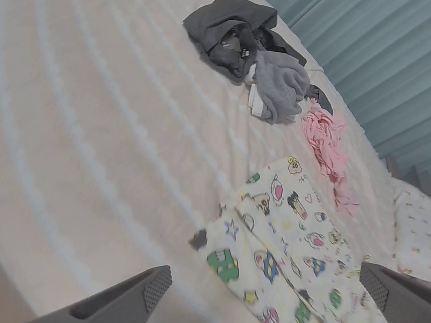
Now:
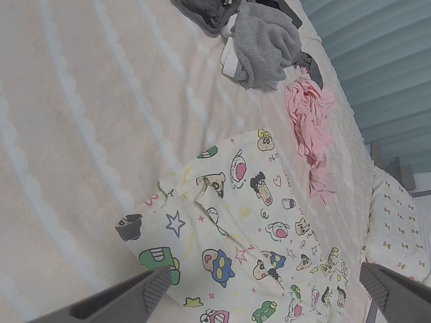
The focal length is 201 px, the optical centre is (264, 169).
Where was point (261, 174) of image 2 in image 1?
[294, 193]
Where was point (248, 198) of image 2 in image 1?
[288, 213]
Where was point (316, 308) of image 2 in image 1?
[356, 311]
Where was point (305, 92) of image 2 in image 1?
[319, 120]
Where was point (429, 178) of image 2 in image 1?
out of view
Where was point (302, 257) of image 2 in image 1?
[338, 262]
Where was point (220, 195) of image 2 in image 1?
[266, 212]
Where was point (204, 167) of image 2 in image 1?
[251, 190]
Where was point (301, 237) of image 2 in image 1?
[335, 245]
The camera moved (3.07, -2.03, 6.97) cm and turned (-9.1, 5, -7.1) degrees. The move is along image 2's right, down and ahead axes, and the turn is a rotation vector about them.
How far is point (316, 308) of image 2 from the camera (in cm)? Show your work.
Match in image 1: (356, 311)
Lens distortion: too large to triangulate
Depth by eye ≈ 41.4 cm
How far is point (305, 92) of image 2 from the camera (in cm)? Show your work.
Match in image 1: (319, 120)
Lens distortion: small
With the camera's turn undone = (319, 120) rotated by (9.1, -5, 7.1) degrees = (311, 93)
Disparity in x = 311 − 305 = 6 px, too small to triangulate
Depth by eye ≈ 53.6 cm
